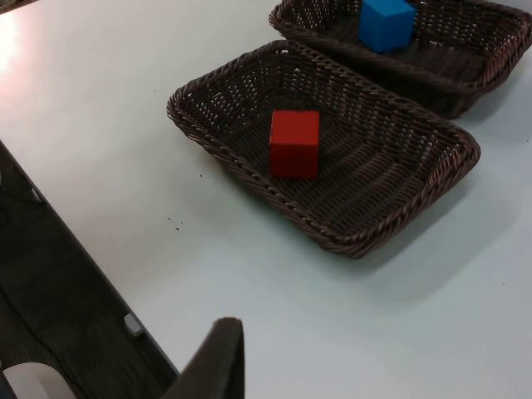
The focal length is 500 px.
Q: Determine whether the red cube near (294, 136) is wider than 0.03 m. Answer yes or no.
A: yes
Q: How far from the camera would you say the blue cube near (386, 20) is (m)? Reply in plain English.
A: I'd say 0.629 m.
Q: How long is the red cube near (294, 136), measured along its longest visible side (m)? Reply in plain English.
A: close to 0.068 m
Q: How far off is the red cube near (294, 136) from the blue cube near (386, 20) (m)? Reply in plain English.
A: Roughly 0.243 m in a straight line.
